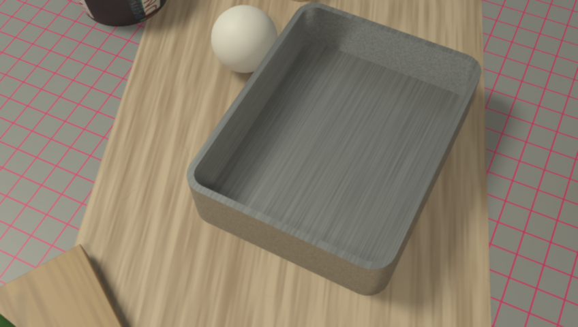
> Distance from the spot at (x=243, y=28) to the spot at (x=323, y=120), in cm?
around 7.5 centimeters
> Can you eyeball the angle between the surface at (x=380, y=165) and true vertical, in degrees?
around 90 degrees
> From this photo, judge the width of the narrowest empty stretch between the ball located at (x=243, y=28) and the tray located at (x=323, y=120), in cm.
around 0.4 centimeters
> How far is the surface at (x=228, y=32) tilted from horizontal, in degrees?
around 36 degrees
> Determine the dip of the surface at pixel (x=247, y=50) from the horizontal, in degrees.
around 62 degrees
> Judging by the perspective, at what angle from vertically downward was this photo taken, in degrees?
around 32 degrees
